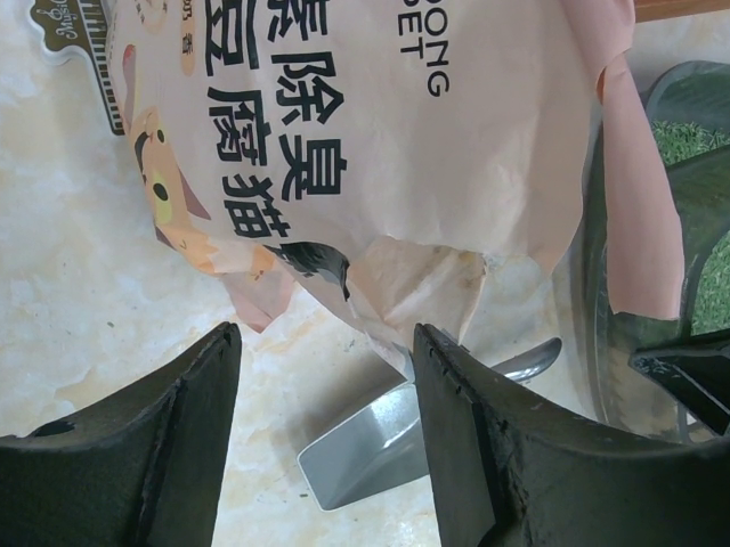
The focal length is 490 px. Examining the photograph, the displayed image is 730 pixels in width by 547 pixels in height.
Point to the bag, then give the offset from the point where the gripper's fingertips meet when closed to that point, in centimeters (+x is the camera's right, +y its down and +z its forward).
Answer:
(371, 125), offset (1.4, -6.6, 0.9)

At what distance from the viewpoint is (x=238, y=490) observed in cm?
36.7

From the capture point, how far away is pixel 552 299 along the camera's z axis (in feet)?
1.498

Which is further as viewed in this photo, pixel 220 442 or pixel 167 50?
pixel 167 50

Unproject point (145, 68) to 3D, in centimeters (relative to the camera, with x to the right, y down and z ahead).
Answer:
(-9.6, -9.0, 20.8)

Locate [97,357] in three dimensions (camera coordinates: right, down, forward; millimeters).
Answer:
(-182, 57, 320)

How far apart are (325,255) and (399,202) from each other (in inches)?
1.65

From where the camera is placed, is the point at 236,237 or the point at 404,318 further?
the point at 404,318

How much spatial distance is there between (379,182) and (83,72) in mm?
251

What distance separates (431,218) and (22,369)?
0.967ft

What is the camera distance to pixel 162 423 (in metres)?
0.079

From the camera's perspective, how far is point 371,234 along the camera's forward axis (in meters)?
0.167

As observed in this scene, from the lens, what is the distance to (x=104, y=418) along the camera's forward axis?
0.076m

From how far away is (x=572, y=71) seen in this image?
0.427 feet

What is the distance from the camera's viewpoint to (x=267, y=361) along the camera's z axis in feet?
1.197

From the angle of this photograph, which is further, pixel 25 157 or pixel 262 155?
pixel 25 157

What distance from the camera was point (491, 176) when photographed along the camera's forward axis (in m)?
0.152

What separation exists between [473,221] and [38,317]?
0.952ft
